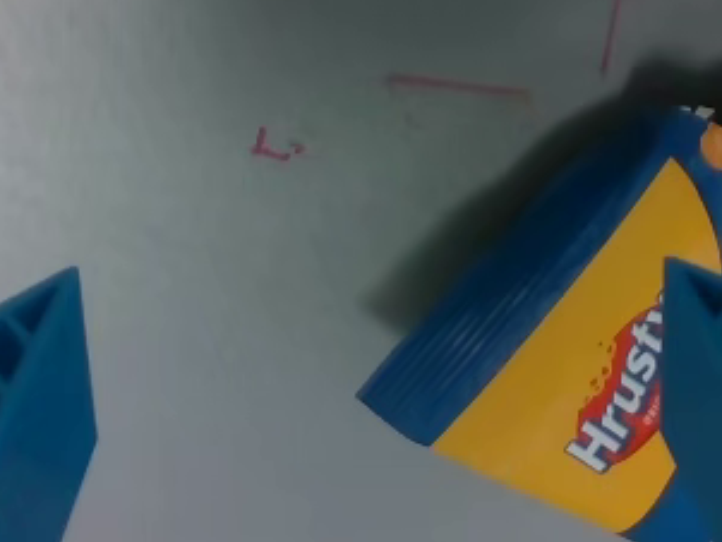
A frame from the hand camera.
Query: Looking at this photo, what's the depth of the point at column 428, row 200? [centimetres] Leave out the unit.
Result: 30.9
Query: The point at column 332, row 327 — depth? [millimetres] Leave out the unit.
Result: 322
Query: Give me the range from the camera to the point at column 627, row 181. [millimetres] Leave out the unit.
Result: 280
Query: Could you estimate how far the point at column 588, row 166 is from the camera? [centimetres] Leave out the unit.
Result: 28.9
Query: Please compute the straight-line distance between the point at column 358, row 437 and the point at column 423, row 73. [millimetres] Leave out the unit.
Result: 89
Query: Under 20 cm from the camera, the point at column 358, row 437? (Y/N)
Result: N
